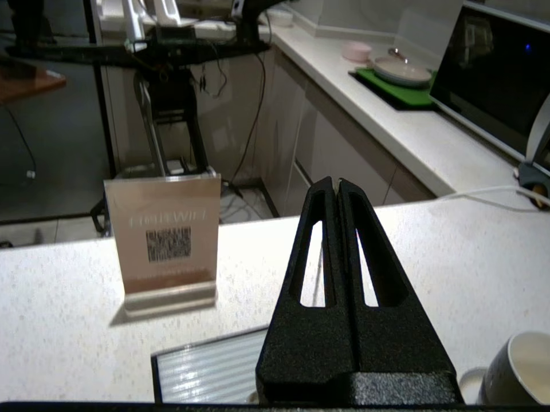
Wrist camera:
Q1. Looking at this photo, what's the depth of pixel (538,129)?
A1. 2.4 feet or so.

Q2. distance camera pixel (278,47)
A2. Approximately 5.1 feet.

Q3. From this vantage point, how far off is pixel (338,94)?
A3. Close to 3.6 feet.

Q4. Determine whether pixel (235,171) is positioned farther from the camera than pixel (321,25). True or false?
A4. True.

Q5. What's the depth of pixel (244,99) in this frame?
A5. Close to 5.7 feet.

